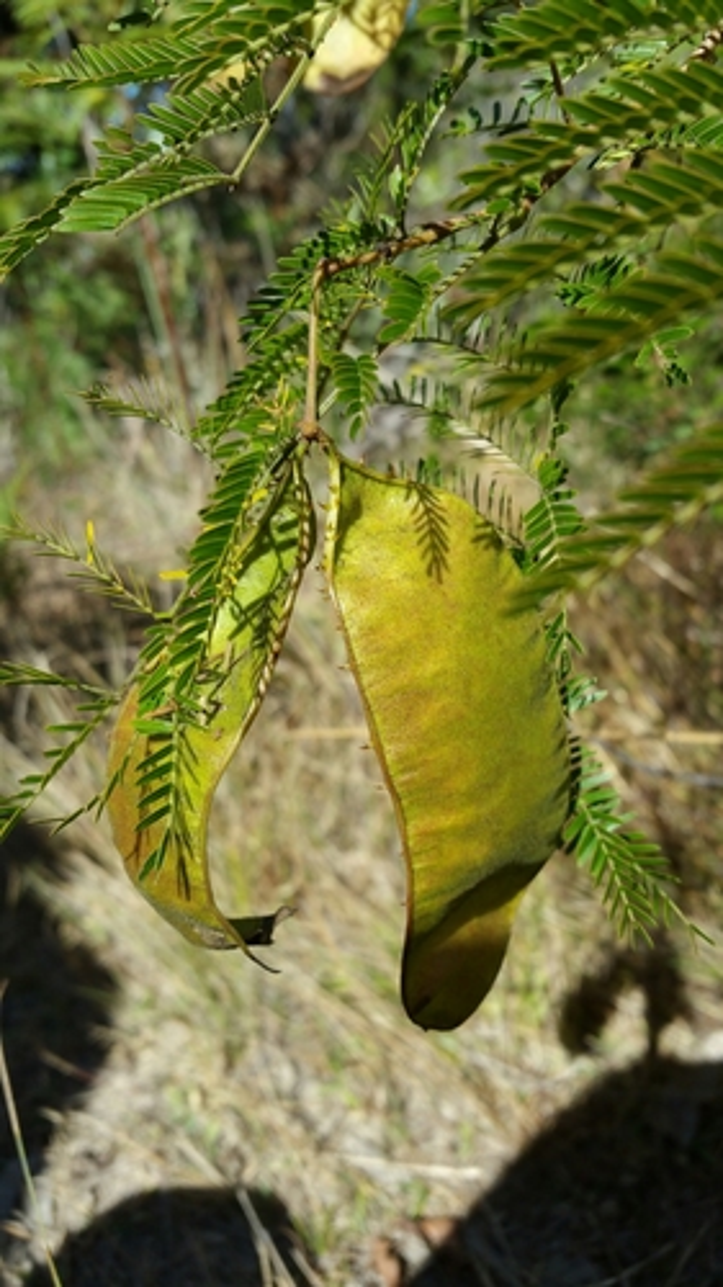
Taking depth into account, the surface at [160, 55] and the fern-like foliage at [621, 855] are 15.5 centimeters apart.
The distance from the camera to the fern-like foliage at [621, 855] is 34.5 centimeters.
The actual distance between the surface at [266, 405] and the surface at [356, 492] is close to 3.0 centimeters.
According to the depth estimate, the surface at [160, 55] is 30.6 centimeters from the camera.
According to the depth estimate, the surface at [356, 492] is 31.4 centimeters from the camera.
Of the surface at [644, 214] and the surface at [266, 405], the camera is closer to the surface at [644, 214].
